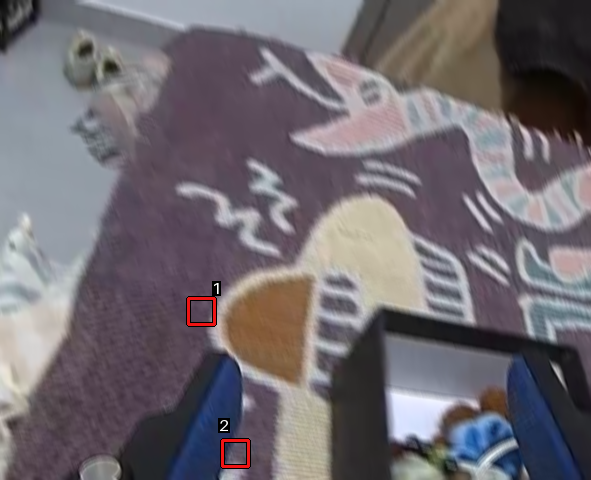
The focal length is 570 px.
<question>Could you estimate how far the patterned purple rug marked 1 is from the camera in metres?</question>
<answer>0.261 meters</answer>
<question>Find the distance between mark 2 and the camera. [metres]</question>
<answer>0.221 meters</answer>
